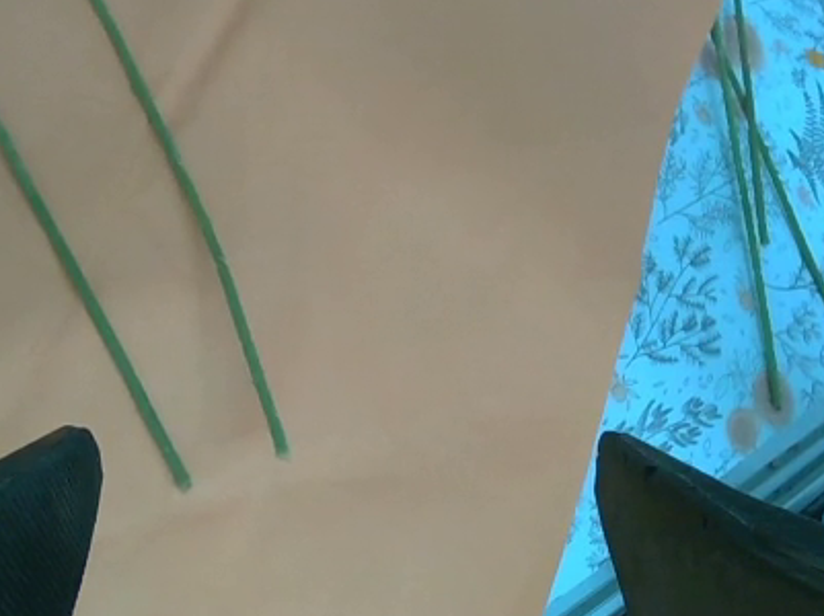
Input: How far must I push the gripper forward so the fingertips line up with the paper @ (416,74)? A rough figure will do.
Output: About 0.32m
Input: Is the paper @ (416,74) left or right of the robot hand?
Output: Right
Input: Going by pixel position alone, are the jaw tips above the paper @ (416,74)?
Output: No
